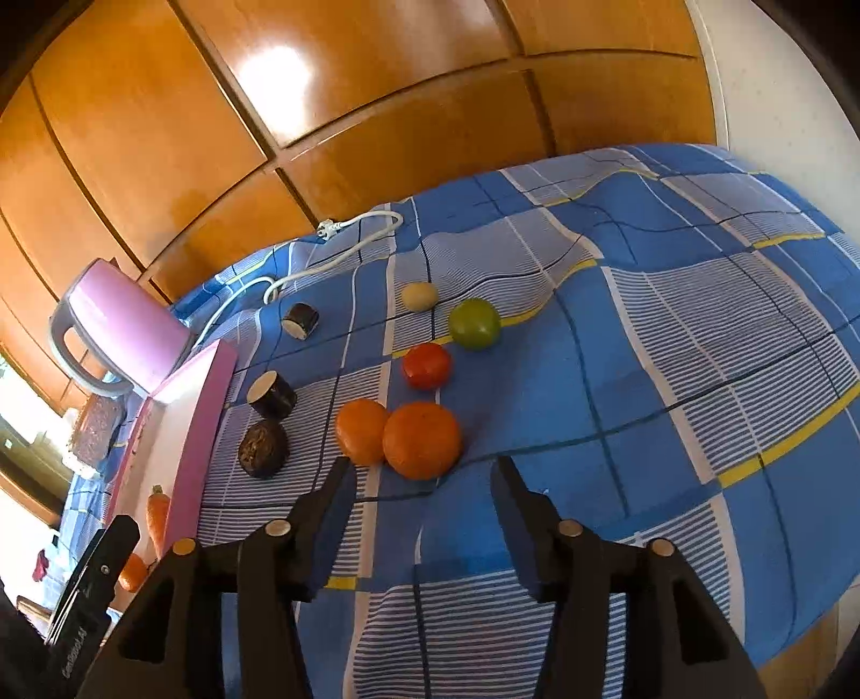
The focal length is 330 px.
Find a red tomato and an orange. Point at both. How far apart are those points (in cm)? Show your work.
Red tomato: pixel (425, 362), depth: about 19.4 cm
Orange: pixel (422, 442), depth: about 14.9 cm
Offset across the image: about 3.8 cm
Depth offset = 19.4 - 14.9 = 4.5 cm
Distance = sqrt(offset across the image^2 + depth offset^2) = sqrt(3.8^2 + 4.5^2) = 5.9 cm
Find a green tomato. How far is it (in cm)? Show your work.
Position in the image: (473, 321)
Edge pixels: (474, 298), (474, 350)
Apparent size = 350 - 298 = 52 px
Real size: about 3.2 cm
Distance = focal length * real size / apparent size = 330 * 3.2 / 52 = 20.3 cm
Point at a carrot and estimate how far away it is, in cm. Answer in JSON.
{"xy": [159, 503], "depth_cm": 19.5}
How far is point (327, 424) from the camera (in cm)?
22.0
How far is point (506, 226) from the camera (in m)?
0.30
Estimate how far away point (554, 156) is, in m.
0.40
